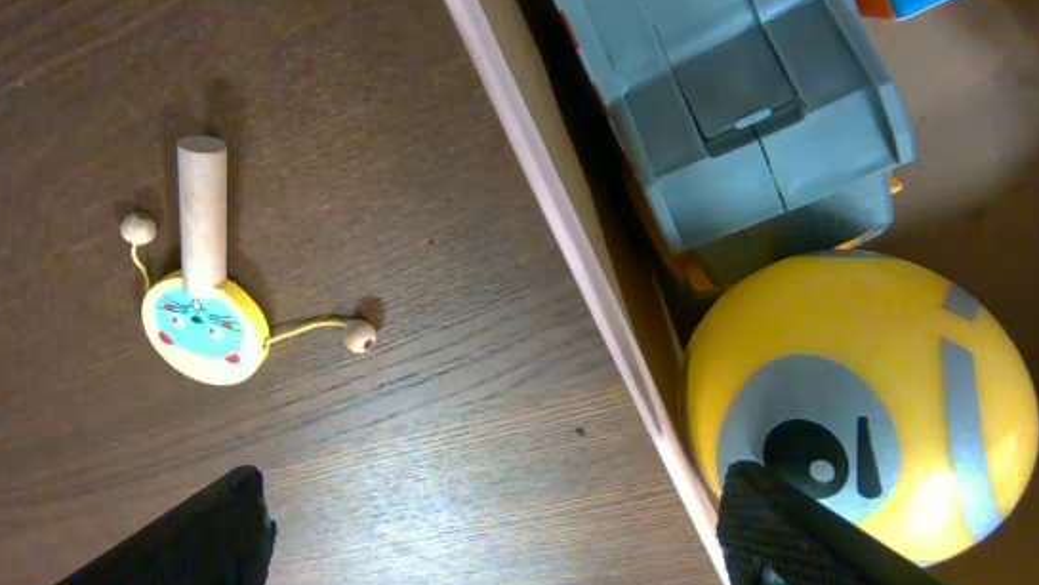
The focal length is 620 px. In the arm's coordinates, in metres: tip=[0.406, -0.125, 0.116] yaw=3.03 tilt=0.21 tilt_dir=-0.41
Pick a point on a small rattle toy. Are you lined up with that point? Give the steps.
Small rattle toy: pixel (204, 321)
Where the gripper would land: (569, 239)
Offset right in the image ≈ -0.136 m
Offset up in the image ≈ -0.040 m
Image right, in the arm's axes = (cos(yaw), sin(yaw)) = (cos(3.03), sin(3.03)) = (-0.994, 0.111)
Image up, in the arm's axes = (-sin(yaw), cos(yaw)) = (-0.111, -0.994)
Move = offset right × image right + offset up × image up = -0.136 × (-0.994, 0.111) + (-0.040) × (-0.111, -0.994) = (0.140, 0.025) m
Goal = tip + move = (0.406, -0.125) + (0.140, 0.025) = (0.546, -0.100) m
Distance to move = √(0.140² + 0.025²) = 0.142 m
Lined up (within 0.02 m)? 0.142 ≥ 0.02, so no
